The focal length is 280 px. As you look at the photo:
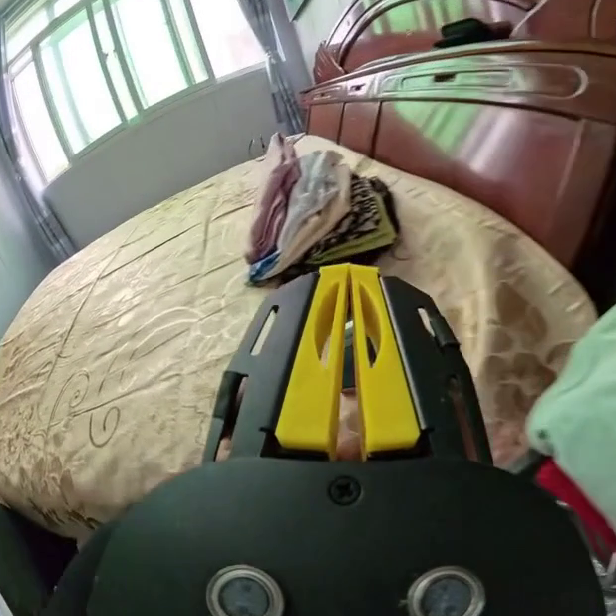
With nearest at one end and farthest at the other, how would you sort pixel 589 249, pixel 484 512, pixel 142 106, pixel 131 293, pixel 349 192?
pixel 484 512, pixel 589 249, pixel 349 192, pixel 131 293, pixel 142 106

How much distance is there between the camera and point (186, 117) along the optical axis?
2033 millimetres

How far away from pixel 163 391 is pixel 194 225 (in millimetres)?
808

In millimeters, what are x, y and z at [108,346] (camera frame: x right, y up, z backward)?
(-532, -110, -642)

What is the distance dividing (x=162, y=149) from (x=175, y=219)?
1.462 m

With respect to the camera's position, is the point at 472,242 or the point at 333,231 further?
the point at 333,231

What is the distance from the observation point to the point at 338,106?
104.8cm

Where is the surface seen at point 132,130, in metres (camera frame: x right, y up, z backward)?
(-1.640, 1.498, -1.916)

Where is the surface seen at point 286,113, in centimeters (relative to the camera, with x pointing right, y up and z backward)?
(-25.3, 174.2, -214.6)

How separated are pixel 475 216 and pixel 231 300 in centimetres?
51.8

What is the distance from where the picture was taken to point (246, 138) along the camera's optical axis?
2275mm

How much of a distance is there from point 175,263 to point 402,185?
729mm

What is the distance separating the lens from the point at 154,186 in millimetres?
2247

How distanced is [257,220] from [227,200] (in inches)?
27.62

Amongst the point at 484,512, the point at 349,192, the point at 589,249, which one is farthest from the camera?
the point at 349,192

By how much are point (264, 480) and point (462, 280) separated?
39.7cm

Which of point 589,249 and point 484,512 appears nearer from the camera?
point 484,512

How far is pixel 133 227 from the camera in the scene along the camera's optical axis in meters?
1.512

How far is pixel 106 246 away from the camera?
4.787ft

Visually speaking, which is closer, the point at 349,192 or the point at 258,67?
the point at 349,192

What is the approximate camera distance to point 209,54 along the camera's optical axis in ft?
5.914

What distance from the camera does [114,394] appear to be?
1.649 ft

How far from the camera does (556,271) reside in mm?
290
